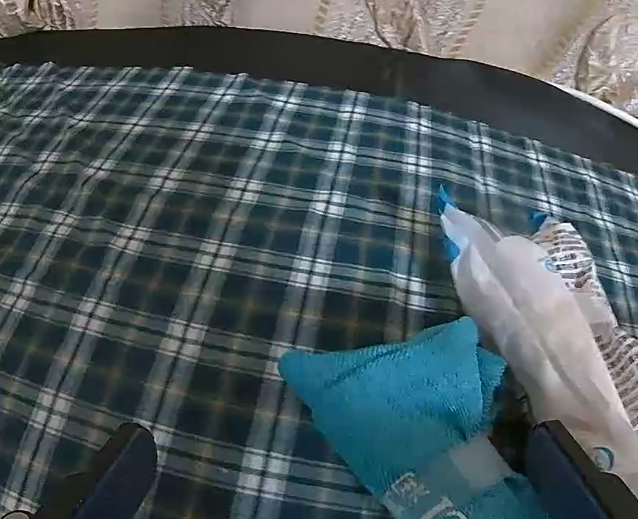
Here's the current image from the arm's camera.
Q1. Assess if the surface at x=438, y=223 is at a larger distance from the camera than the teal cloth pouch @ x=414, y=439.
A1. yes

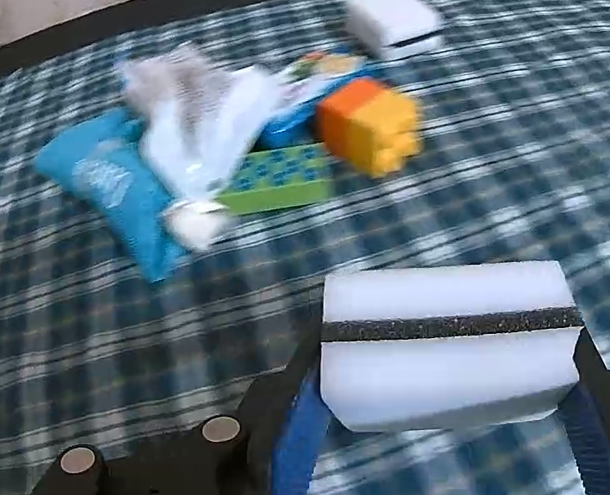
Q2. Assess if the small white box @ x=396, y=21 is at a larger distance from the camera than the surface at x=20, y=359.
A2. yes

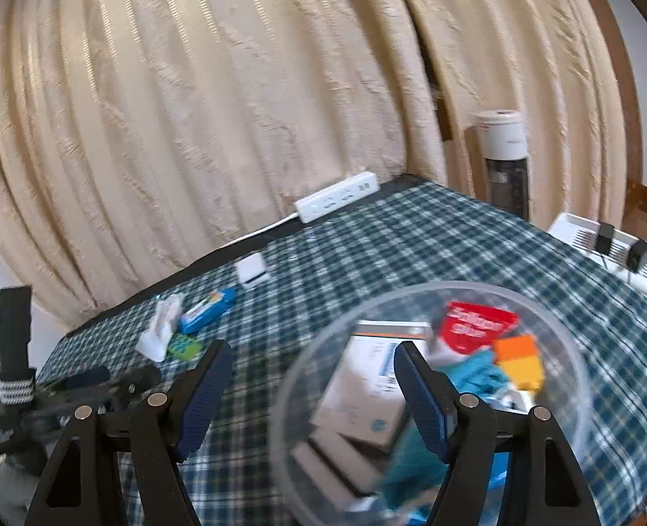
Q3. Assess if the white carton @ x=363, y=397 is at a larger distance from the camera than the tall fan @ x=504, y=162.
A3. no

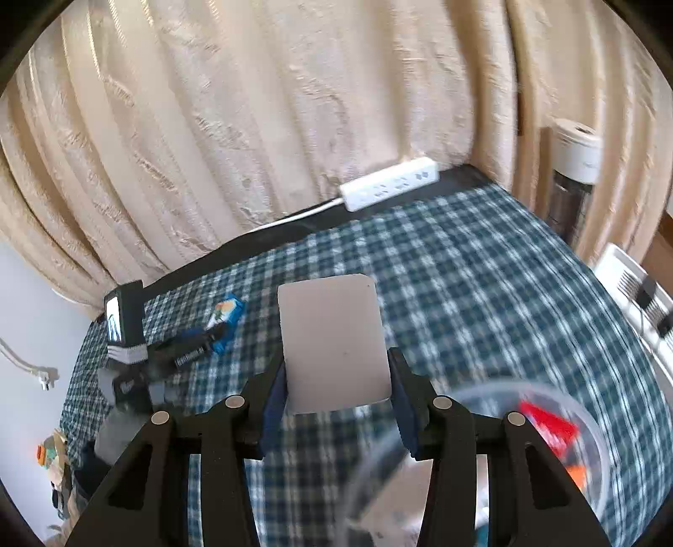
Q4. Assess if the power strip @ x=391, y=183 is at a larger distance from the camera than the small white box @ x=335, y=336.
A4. yes

